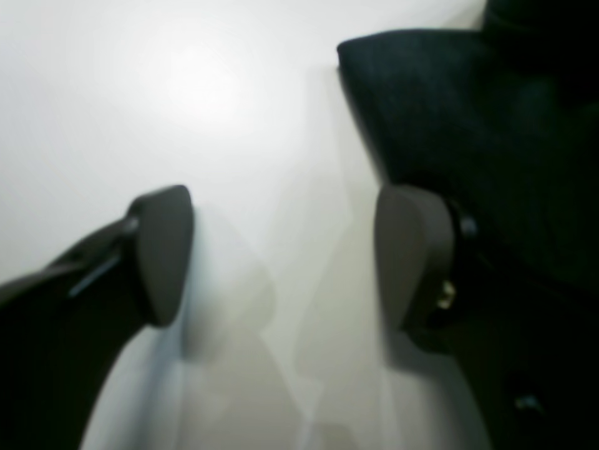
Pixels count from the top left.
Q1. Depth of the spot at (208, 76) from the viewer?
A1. 11.7 cm

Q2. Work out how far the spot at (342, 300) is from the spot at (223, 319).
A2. 3.9 cm

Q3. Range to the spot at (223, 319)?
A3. 10.8 cm

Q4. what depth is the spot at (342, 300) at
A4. 11.2 cm

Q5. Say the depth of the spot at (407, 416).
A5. 10.9 cm

